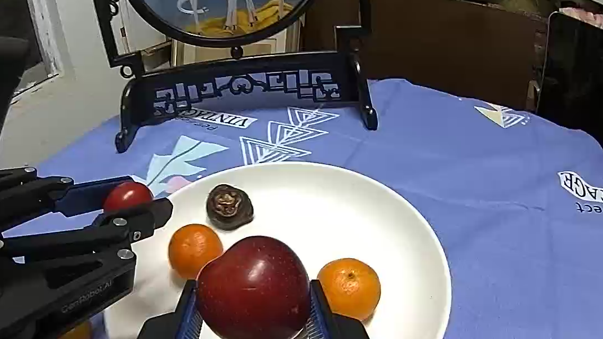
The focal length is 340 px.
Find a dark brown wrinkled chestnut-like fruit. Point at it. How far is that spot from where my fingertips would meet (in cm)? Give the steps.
Where the fingertips would meet: pixel (257, 297), depth ≈ 12.9 cm
Dark brown wrinkled chestnut-like fruit: pixel (229, 205), depth ≈ 30.5 cm
Ahead = object depth - fingertip depth = 30.5 - 12.9 = 17.6 cm
Right of the fingertips ≈ -2.3 cm
Down from the fingertips ≈ -3.4 cm
Total distance = √(ahead² + right² + down²) = √(17.6² + (-2.3)² + (-3.4)²) = 18.1 cm
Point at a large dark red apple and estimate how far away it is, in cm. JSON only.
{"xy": [253, 290], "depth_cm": 10.0}
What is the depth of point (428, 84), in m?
1.001
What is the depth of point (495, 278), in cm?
23.2
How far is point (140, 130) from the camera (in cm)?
54.3
